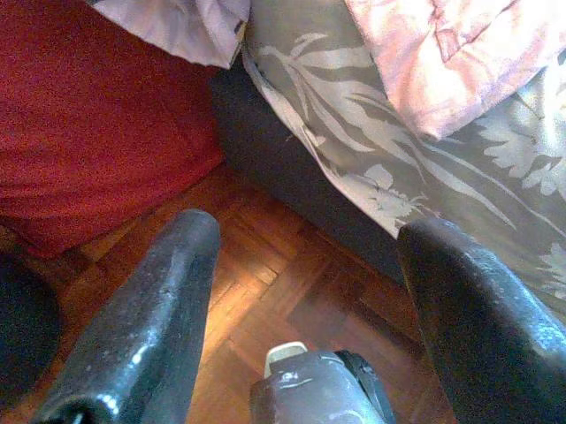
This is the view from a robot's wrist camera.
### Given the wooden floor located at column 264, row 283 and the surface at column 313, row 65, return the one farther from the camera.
wooden floor located at column 264, row 283

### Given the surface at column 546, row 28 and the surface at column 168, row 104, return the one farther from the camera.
surface at column 168, row 104

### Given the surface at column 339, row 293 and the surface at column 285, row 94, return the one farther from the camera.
surface at column 339, row 293

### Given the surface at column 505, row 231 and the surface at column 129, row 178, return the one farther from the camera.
surface at column 129, row 178

